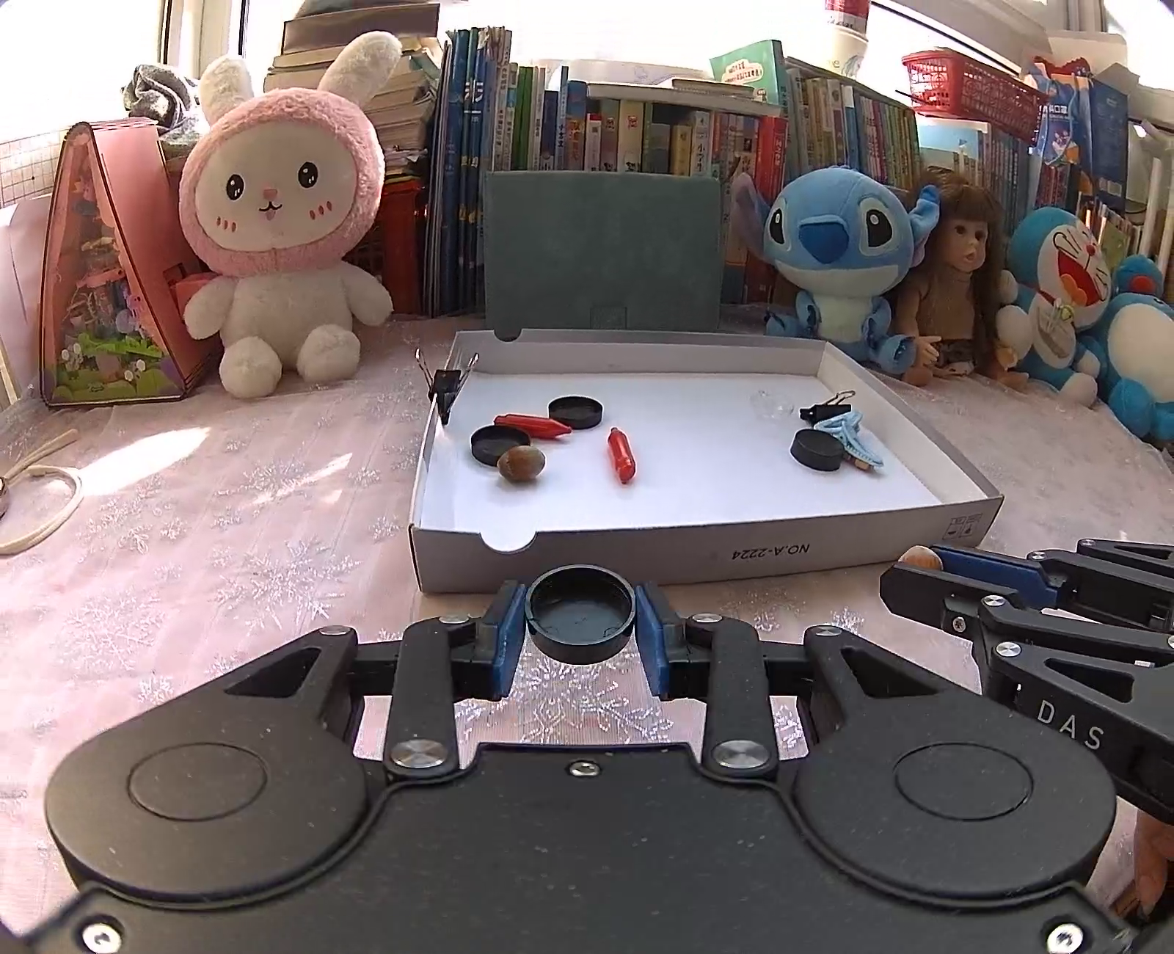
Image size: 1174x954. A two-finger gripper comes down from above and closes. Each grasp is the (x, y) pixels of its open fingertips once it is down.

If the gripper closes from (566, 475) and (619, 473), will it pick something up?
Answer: No

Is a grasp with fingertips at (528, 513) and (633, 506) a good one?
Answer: No

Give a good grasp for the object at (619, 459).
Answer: [[591, 461], [646, 459]]

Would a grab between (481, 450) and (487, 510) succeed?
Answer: No

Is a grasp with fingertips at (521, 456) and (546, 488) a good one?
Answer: Yes

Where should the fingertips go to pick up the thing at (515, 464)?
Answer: [[495, 487], [549, 462]]

